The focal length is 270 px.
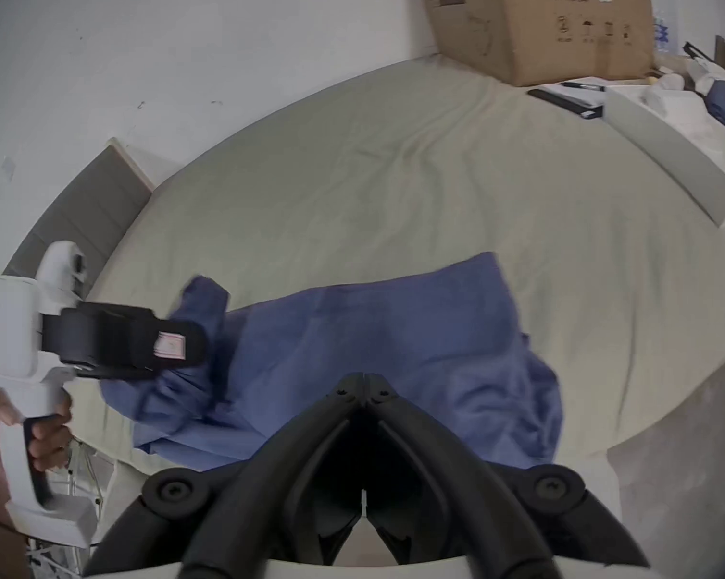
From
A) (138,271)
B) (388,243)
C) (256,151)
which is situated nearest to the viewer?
(388,243)

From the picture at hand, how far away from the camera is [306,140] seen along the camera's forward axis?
21.91 inches

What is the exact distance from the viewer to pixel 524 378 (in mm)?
144

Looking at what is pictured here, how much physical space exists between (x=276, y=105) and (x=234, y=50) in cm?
30.7

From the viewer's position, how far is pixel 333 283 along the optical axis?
286mm

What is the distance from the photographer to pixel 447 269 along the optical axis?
0.205 m

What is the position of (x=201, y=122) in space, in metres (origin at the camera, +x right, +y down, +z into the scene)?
(-0.719, -0.722, 0.920)

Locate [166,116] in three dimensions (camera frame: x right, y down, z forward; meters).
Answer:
(-0.895, -0.757, 0.852)

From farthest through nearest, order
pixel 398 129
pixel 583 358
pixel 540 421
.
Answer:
pixel 398 129
pixel 583 358
pixel 540 421

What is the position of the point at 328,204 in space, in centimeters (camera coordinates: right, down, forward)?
(-4.8, -11.9, 37.0)

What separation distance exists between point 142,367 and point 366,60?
1.163m

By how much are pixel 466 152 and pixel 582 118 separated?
243mm

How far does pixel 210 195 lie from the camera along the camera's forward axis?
58.9cm

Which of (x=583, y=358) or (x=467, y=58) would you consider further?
(x=467, y=58)

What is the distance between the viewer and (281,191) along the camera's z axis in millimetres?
449

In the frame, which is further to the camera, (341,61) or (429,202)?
(341,61)

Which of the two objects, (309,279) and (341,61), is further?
(341,61)

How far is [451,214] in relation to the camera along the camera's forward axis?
0.283m

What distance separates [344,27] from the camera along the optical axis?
2.270 ft

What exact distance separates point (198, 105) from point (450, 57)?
103.6 centimetres

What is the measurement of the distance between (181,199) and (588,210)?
0.959 meters

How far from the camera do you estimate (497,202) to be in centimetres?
27.0

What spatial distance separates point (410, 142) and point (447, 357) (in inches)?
14.34
